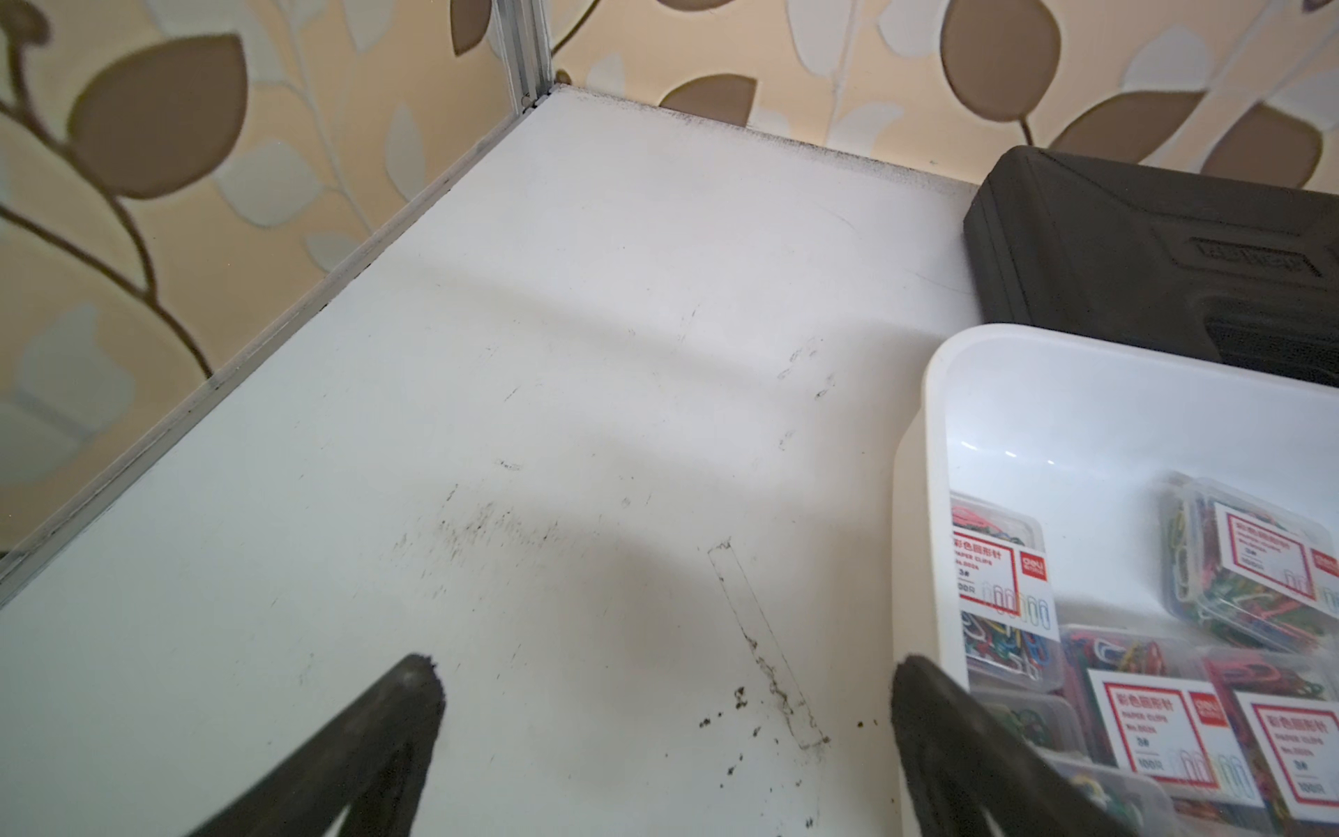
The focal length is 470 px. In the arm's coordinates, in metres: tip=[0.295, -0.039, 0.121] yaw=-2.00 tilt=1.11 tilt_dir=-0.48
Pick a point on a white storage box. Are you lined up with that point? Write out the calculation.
White storage box: at (1057, 425)
Where the gripper would land if it went straight down: (642, 731)
Offset right in the picture ≈ 0.203 m
Offset up in the picture ≈ 0.121 m
Picture right, in the arm's axes = (cos(yaw), sin(yaw)) = (cos(-2.00), sin(-2.00)) = (-0.416, -0.909)
Picture up, in the arm's axes = (-sin(yaw), cos(yaw)) = (0.909, -0.416)
Move = offset right × picture right + offset up × picture up = 0.203 × (-0.416, -0.909) + 0.121 × (0.909, -0.416) = (0.026, -0.235) m
Target = tip + move = (0.295, -0.039) + (0.026, -0.235) = (0.321, -0.274) m
Distance to move = √(0.026² + (-0.235)²) = 0.236 m
Lined up (within 0.02 m)? 0.236 ≥ 0.02, so no
